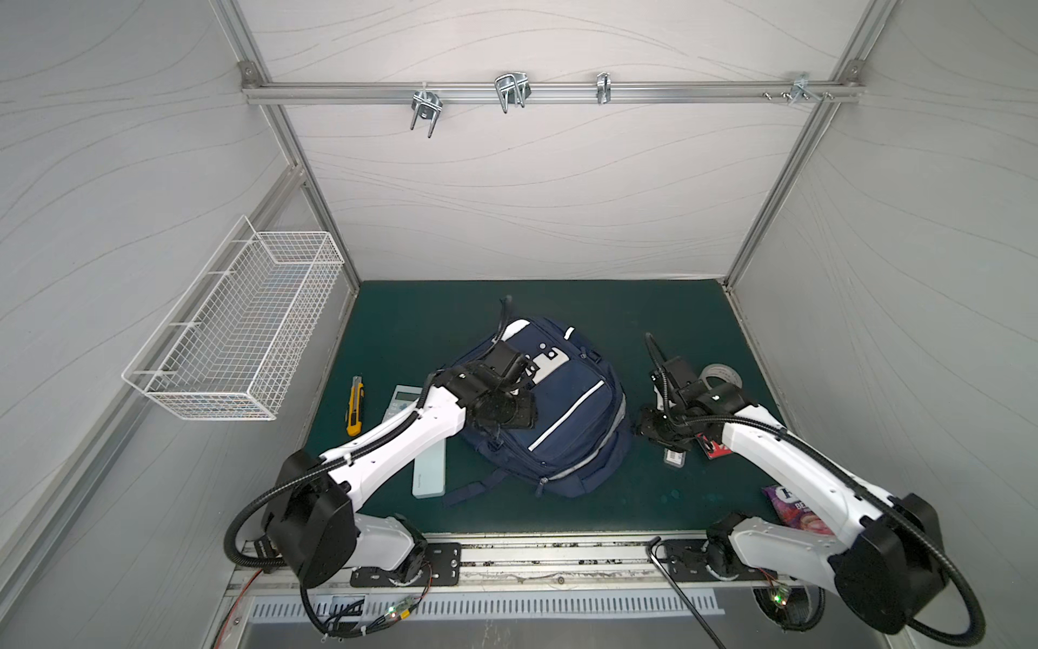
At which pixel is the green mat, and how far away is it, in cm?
(378, 312), 120.2 cm
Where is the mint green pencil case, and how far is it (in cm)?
(430, 475), 83.9 cm
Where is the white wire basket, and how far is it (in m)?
(272, 289), 0.780 m
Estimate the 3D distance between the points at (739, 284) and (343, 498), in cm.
124.4
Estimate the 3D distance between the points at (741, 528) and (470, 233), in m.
0.914
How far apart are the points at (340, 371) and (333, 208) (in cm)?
43.6
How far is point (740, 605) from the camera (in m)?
0.717
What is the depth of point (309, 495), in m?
0.468
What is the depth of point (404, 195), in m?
1.035
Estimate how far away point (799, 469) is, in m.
0.476
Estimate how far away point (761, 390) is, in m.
1.014
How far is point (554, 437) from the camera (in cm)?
84.9
